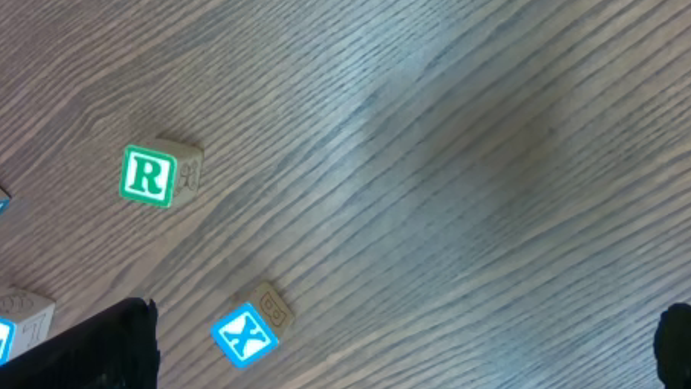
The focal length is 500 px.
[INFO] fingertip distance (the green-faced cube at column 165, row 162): 22 cm.
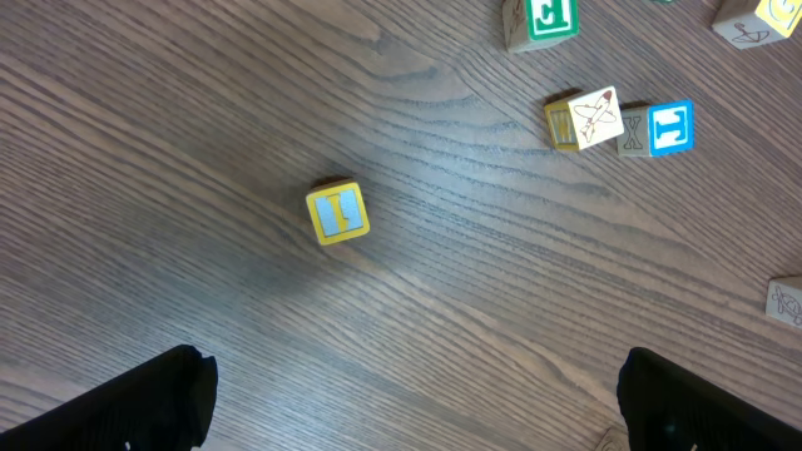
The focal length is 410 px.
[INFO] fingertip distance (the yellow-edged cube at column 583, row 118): 20 cm.
